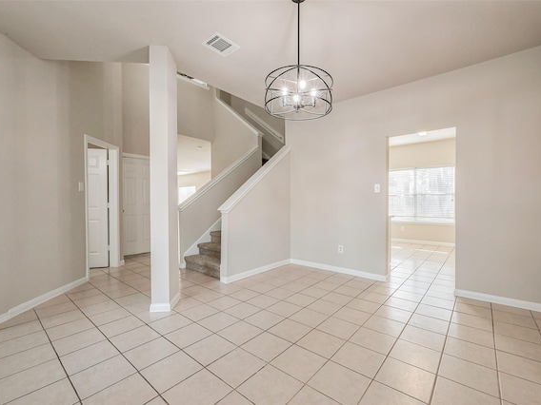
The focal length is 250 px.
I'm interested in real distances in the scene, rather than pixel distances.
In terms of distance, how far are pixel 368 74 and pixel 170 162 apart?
2590 mm

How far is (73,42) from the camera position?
2604mm

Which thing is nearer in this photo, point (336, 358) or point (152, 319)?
point (336, 358)

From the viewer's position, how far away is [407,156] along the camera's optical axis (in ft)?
22.2

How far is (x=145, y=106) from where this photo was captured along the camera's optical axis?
517 cm

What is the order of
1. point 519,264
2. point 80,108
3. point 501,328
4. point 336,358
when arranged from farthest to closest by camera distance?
point 80,108, point 519,264, point 501,328, point 336,358

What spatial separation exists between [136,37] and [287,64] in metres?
1.57

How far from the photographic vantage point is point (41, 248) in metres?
2.97

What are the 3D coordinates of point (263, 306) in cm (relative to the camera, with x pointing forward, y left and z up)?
(276, 7, -115)

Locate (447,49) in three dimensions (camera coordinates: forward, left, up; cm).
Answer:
(255, -184, 159)

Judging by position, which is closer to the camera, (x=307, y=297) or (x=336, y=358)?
(x=336, y=358)

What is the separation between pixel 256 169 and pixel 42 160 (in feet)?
11.7

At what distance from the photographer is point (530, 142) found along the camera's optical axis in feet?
8.40

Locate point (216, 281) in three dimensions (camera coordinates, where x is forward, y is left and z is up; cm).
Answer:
(361, 76, -114)

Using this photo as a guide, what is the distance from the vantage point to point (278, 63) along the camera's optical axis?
291 cm

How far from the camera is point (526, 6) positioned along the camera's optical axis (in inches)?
77.2

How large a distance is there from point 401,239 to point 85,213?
23.4 feet

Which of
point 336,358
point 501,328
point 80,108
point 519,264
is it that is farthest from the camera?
point 80,108

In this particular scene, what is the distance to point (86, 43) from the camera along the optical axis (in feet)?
8.57

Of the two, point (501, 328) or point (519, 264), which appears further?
point (519, 264)

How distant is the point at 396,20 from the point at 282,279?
128 inches

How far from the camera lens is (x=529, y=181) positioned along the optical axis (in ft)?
8.42

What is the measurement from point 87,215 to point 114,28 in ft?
8.38
